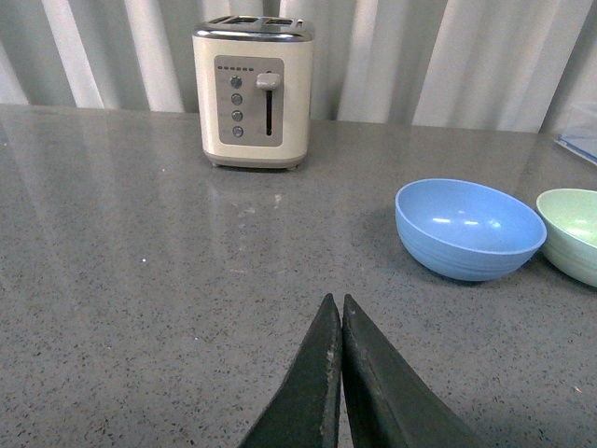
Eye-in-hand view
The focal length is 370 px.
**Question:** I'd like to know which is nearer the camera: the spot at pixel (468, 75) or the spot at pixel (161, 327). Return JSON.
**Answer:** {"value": "spot at pixel (161, 327)"}

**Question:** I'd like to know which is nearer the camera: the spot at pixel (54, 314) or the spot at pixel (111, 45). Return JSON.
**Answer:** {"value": "spot at pixel (54, 314)"}

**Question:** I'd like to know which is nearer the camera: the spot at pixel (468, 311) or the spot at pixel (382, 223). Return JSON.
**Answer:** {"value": "spot at pixel (468, 311)"}

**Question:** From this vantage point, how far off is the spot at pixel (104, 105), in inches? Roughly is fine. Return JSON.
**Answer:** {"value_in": 30}

